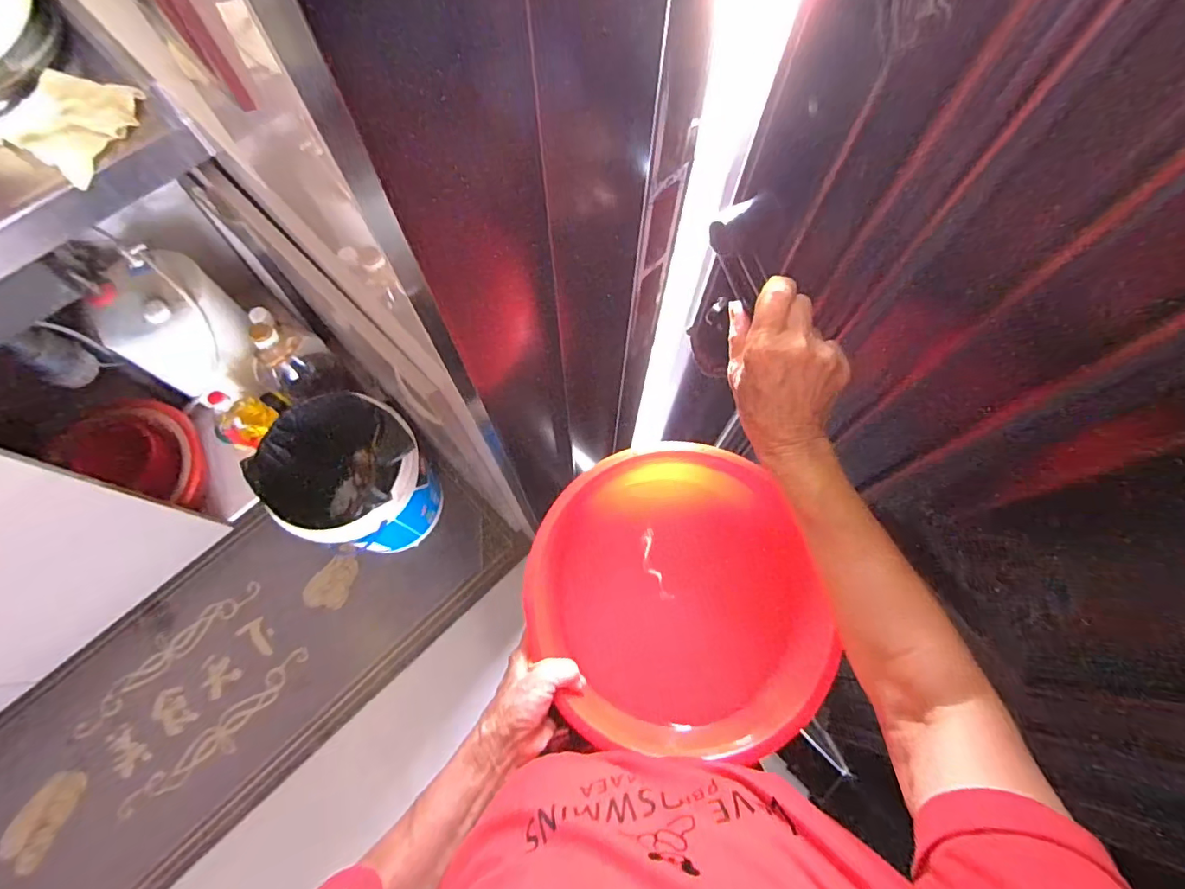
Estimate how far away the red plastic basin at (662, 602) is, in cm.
52.0
